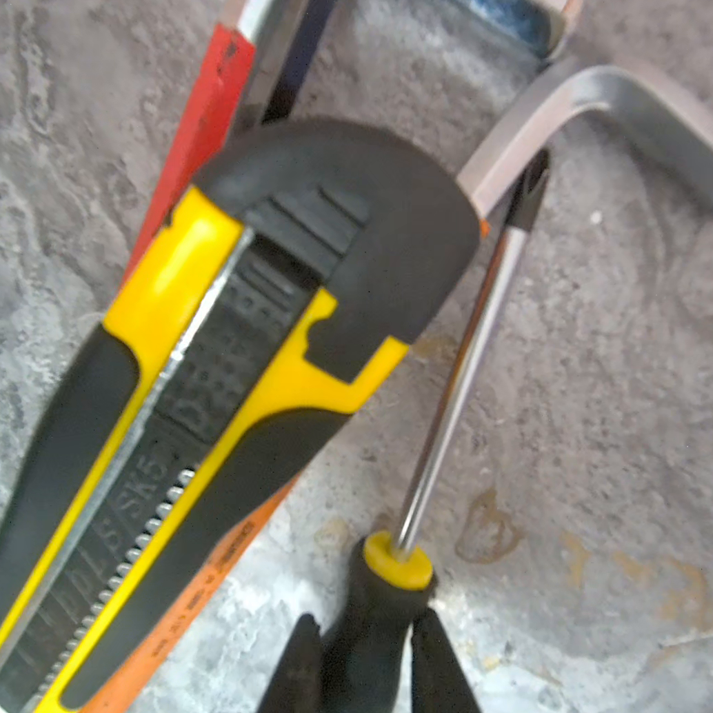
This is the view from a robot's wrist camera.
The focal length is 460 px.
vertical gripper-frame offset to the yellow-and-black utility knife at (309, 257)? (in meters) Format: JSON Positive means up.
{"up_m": 0.073}
